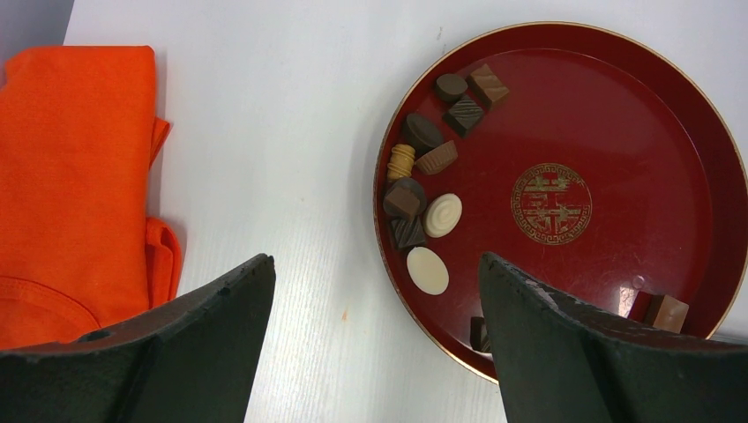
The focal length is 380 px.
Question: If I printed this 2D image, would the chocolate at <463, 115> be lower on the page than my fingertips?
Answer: No.

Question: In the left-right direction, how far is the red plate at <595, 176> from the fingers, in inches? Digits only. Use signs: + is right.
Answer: +7.4

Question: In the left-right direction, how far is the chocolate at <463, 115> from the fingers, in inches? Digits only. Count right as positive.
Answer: +2.8

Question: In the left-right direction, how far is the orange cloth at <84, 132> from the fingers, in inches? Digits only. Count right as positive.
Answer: -9.2

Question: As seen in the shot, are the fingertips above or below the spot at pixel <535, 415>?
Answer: Above.

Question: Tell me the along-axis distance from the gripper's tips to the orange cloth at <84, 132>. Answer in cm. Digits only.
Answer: 16.3

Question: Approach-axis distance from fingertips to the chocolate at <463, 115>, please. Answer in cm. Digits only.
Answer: 18.1

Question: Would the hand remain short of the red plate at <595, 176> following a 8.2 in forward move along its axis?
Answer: No.

